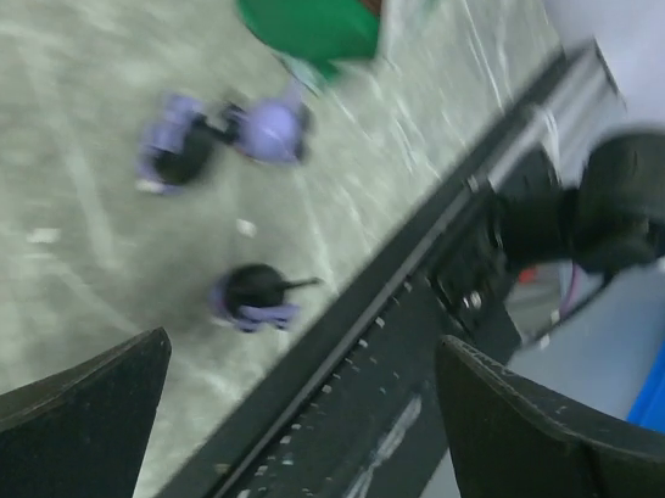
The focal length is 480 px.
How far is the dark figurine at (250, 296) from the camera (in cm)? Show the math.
True size ≈ 4.5 cm
Edge pixels: (214, 287), (299, 310)
Apparent size = √((299 − 214)² + (310 − 287)²) = 88 px
Depth = focal length × true size / apparent size = 480 × 4.5 / 88 = 24.5 cm
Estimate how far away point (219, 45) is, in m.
0.283
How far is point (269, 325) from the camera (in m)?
0.288
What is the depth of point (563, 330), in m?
0.457
